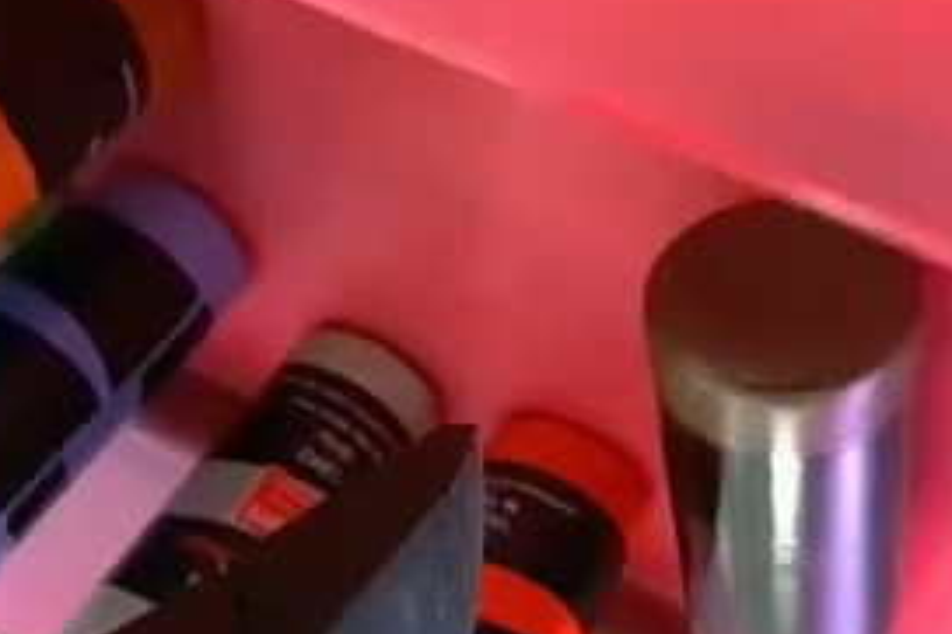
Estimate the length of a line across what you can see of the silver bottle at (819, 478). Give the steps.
Actual size ≈ 3.3 cm
Edges: (666, 478), (908, 478)
Size in pixels = 908 - 666 = 242 px
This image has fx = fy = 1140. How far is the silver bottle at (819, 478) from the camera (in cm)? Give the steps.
Depth = focal length * actual size / size in pixels = 1140 * 3.3 / 242 = 15.5 cm
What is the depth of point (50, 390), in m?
0.176
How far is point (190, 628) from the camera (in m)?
0.067
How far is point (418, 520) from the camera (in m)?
0.085
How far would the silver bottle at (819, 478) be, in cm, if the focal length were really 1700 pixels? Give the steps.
Depth = focal length * actual size / size in pixels = 1700 * 3.3 / 242 = 23.2 cm
